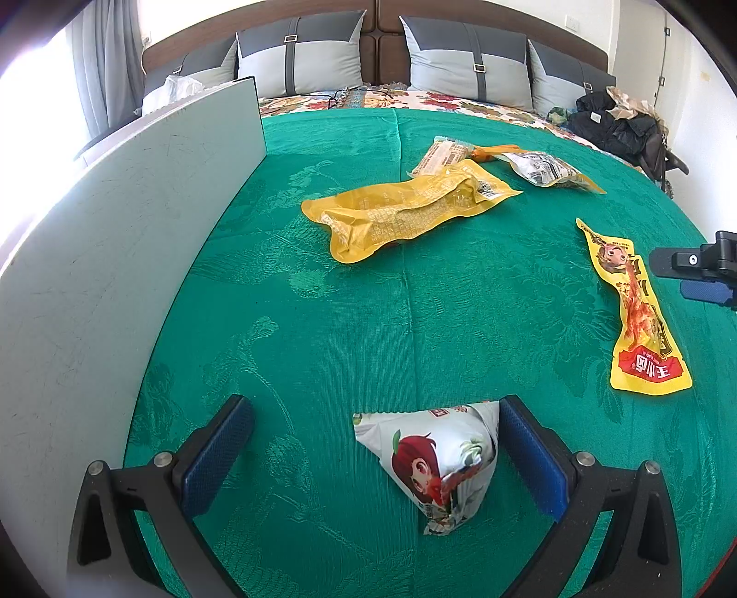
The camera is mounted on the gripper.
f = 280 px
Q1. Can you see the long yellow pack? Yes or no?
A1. yes

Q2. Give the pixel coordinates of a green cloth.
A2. <350, 322>

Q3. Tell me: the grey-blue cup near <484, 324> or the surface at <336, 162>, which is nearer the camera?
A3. I can't find the grey-blue cup in this picture.

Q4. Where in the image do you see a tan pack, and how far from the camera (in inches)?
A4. <442, 157>, 9 inches

